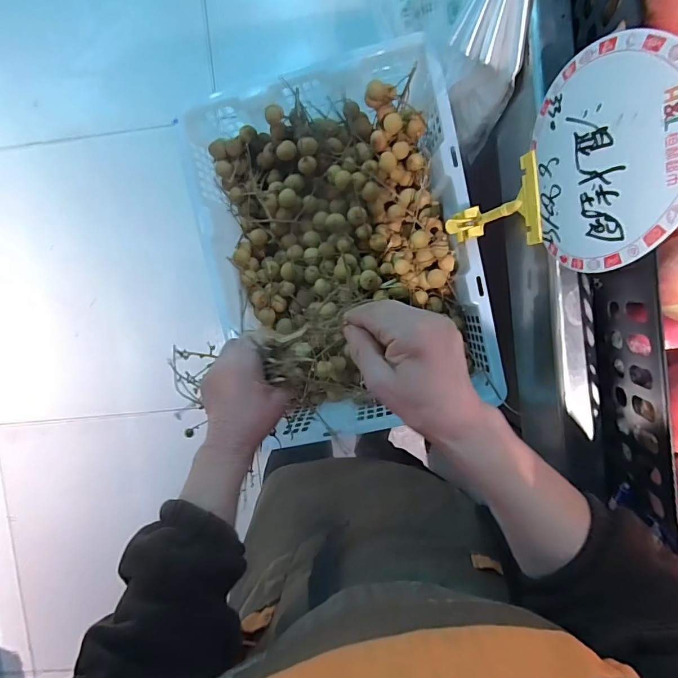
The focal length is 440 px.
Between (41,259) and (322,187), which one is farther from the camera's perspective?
(41,259)

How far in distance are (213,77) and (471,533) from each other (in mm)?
1384

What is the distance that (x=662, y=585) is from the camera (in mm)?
278

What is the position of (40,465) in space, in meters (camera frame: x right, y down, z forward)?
(-0.954, 0.404, 1.395)

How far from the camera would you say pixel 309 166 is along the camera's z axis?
0.62 m

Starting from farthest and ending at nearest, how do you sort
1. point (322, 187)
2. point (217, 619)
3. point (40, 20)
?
point (40, 20) → point (322, 187) → point (217, 619)

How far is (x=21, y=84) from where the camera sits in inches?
52.95

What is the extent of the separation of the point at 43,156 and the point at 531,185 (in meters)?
1.47

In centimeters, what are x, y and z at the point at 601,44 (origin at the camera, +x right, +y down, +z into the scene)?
(19.4, -21.7, 32.2)

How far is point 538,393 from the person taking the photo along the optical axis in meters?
0.55

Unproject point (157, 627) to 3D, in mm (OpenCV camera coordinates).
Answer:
(-131, 208, 315)

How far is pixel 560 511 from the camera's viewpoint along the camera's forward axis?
0.30 metres

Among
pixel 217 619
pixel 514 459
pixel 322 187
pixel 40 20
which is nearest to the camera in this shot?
pixel 514 459

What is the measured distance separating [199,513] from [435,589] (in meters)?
0.20

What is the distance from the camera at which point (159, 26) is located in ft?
4.32

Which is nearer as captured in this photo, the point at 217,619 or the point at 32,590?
the point at 217,619

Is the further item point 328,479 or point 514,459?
point 328,479

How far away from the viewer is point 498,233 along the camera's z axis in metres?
0.54

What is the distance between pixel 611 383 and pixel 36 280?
5.056 feet

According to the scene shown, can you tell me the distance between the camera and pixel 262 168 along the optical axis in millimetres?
657

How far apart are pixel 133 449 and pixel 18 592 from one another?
0.64 meters

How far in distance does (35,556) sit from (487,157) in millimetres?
1746

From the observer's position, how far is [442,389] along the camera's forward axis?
0.957 ft
